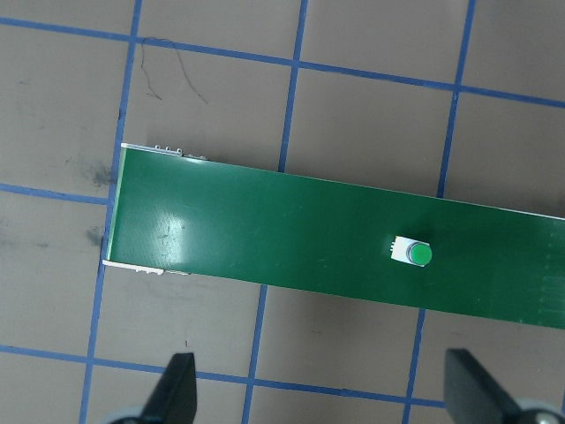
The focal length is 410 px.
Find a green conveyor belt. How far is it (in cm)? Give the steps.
Position in the image: (191, 215)
Edge pixels: (334, 294), (351, 185)
Span in pixels = √((351 - 334)² + (294 - 185)²) = 110 px
Actual span ≈ 14.6 cm
Depth = focal length · actual span / span in pixels = 410 · 14.6 / 110 = 54.4 cm
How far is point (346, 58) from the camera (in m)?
0.608
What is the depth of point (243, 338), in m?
0.610
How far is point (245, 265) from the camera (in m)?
0.539
